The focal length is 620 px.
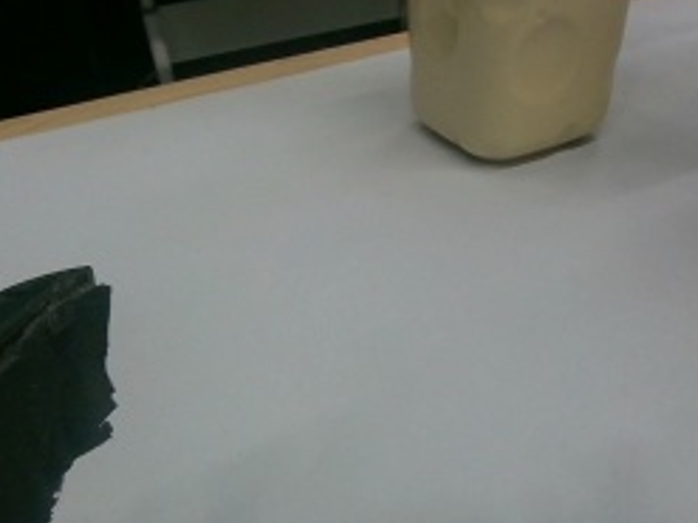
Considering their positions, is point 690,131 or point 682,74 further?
point 682,74

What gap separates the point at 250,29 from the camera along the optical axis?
1716 millimetres

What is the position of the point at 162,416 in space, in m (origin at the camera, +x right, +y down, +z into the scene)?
(-0.058, 0.048, 0.189)

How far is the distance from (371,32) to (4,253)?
1.745 meters

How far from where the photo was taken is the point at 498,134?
11.34 inches

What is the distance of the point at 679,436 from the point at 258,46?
174.9cm

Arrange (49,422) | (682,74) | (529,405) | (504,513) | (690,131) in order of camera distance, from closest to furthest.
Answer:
(49,422) < (504,513) < (529,405) < (690,131) < (682,74)

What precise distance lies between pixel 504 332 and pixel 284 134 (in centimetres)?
19.3

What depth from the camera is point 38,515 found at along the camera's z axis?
7.2 centimetres

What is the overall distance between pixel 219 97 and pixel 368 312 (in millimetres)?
243

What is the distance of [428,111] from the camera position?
0.321 m

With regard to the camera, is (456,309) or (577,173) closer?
(456,309)

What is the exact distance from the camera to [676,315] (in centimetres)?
21.0

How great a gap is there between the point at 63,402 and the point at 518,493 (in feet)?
0.404

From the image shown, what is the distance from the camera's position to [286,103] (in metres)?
0.390

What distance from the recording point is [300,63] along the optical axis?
49.9 cm

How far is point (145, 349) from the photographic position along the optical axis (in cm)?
21.5

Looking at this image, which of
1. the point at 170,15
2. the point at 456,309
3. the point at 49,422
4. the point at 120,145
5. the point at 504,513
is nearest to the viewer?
the point at 49,422

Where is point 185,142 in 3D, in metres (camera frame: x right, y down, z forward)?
(-0.094, -0.068, 0.353)

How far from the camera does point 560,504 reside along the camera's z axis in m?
0.157

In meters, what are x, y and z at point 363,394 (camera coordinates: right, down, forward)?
(0.004, 0.041, 0.191)

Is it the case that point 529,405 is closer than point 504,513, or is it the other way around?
point 504,513

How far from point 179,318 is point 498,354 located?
4.53 inches
